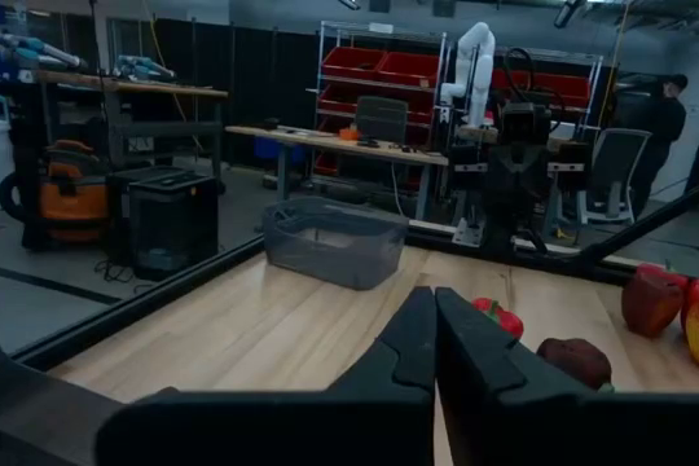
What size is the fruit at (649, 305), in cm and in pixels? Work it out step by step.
Physical size ≈ 8.0 cm
Edge pixels: (638, 333), (661, 276)
Size in pixels = √((661 − 638)² + (333 − 276)²) = 61 px
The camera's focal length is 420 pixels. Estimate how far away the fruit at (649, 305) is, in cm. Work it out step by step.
Distance = focal length × physical size ÷ size in pixels = 420 × 8.0 ÷ 61 = 55.1 cm
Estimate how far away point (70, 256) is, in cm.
237.8
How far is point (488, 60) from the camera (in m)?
2.313
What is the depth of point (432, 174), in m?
2.714
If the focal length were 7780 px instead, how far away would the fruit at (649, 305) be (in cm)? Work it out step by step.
Distance = focal length × physical size ÷ size in pixels = 7780 × 8.0 ÷ 61 = 1020.3 cm
